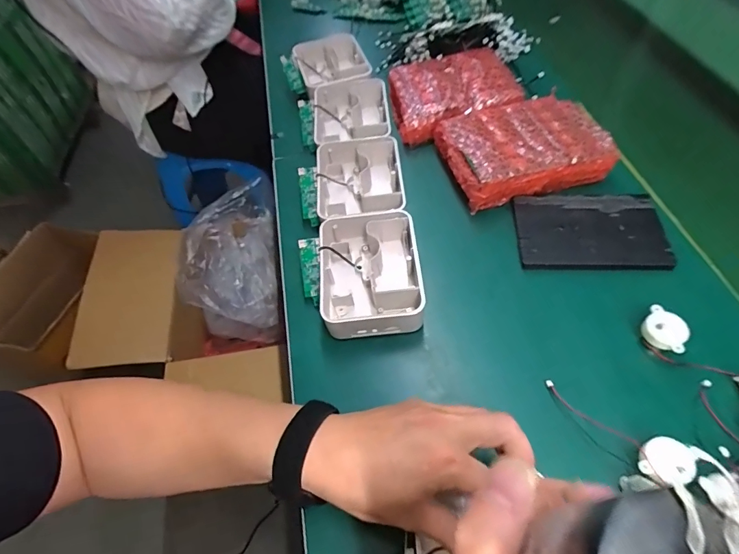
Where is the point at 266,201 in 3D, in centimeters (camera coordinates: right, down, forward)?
(-23.6, -17.2, 97.9)

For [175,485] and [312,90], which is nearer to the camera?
[175,485]

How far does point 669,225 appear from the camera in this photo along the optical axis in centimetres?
45.2

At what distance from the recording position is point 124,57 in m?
0.808

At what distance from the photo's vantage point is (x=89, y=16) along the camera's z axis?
0.746 meters

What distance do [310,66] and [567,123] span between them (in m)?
0.378

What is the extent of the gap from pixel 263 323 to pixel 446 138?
0.579 m

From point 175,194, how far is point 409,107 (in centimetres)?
112.1

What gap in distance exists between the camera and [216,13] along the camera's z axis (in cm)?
76.3

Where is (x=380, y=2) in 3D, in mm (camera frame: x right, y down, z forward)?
(19, -501, 781)

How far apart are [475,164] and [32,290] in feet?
3.659

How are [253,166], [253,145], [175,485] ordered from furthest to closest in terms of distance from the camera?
[253,166], [253,145], [175,485]

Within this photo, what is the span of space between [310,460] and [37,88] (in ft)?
5.807

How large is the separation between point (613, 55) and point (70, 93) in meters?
2.034

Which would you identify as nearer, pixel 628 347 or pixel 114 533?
pixel 628 347

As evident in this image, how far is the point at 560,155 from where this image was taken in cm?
47.6

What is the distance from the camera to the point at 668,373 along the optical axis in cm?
38.0

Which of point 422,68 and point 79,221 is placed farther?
point 79,221

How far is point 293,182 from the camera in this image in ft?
1.872

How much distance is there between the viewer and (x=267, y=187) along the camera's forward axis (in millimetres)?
939

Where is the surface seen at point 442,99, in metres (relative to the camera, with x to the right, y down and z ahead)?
(0.095, -0.231, 0.555)

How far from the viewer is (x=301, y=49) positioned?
0.656 metres

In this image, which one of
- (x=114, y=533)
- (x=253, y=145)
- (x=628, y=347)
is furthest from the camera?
(x=253, y=145)
